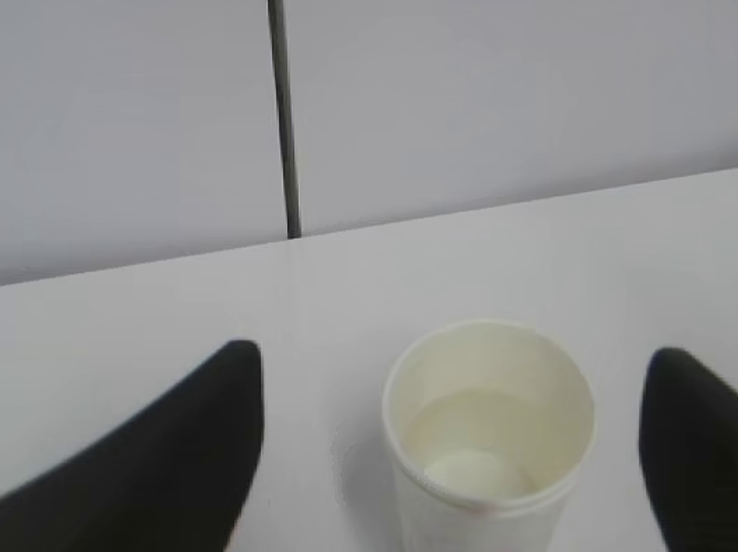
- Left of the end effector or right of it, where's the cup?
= right
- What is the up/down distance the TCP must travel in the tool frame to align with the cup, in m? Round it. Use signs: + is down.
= 0.11
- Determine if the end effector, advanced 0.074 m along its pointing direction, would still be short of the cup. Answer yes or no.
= Yes.
